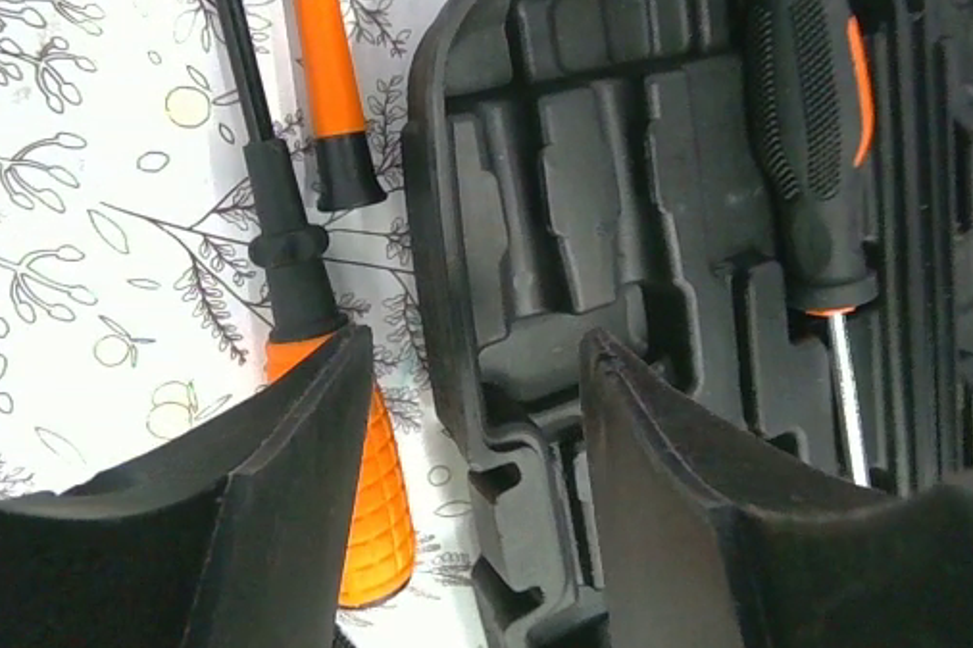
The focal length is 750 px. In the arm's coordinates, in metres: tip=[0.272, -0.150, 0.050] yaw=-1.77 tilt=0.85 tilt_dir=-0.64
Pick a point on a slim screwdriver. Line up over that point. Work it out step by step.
Slim screwdriver: at (381, 550)
Spot straight below the gripper: (449, 329)
Offset right in the picture ≈ -0.014 m
Offset up in the picture ≈ -0.050 m
Picture right, in the arm's axes = (cos(yaw), sin(yaw)) = (cos(-1.77), sin(-1.77)) = (-0.198, -0.980)
Picture up, in the arm's axes = (-sin(yaw), cos(yaw)) = (0.980, -0.198)
Move = offset right × picture right + offset up × picture up = -0.014 × (-0.198, -0.980) + (-0.050) × (0.980, -0.198) = (-0.046, 0.024) m
Goal = tip + move = (0.272, -0.150) + (-0.046, 0.024) = (0.226, -0.126) m
Length of the move = √((-0.046)² + 0.024²) = 0.052 m
Lined up already (within 0.02 m)? 0.052 ≥ 0.02, so no
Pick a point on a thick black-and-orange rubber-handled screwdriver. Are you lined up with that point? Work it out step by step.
Thick black-and-orange rubber-handled screwdriver: at (808, 79)
Spot straight below the gripper: (449, 329)
Offset right in the picture ≈ 0.098 m
Offset up in the picture ≈ 0.056 m
Picture right, in the arm's axes = (cos(yaw), sin(yaw)) = (cos(-1.77), sin(-1.77)) = (-0.198, -0.980)
Picture up, in the arm's axes = (-sin(yaw), cos(yaw)) = (0.980, -0.198)
Move = offset right × picture right + offset up × picture up = 0.098 × (-0.198, -0.980) + 0.056 × (0.980, -0.198) = (0.035, -0.107) m
Goal = tip + move = (0.272, -0.150) + (0.035, -0.107) = (0.307, -0.257) m
Length of the move = √(0.035² + (-0.107)²) = 0.113 m
Lined up (within 0.02 m)? 0.113 ≥ 0.02, so no
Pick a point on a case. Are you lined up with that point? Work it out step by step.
Case: at (587, 189)
Spot straight below the gripper: (449, 329)
Offset right in the picture ≈ 0.035 m
Offset up in the picture ≈ 0.029 m
Picture right, in the arm's axes = (cos(yaw), sin(yaw)) = (cos(-1.77), sin(-1.77)) = (-0.198, -0.980)
Picture up, in the arm's axes = (-sin(yaw), cos(yaw)) = (0.980, -0.198)
Move = offset right × picture right + offset up × picture up = 0.035 × (-0.198, -0.980) + 0.029 × (0.980, -0.198) = (0.021, -0.040) m
Goal = tip + move = (0.272, -0.150) + (0.021, -0.040) = (0.293, -0.190) m
Length of the move = √(0.021² + (-0.040)²) = 0.045 m
Lined up (within 0.02 m)? 0.045 ≥ 0.02, so no
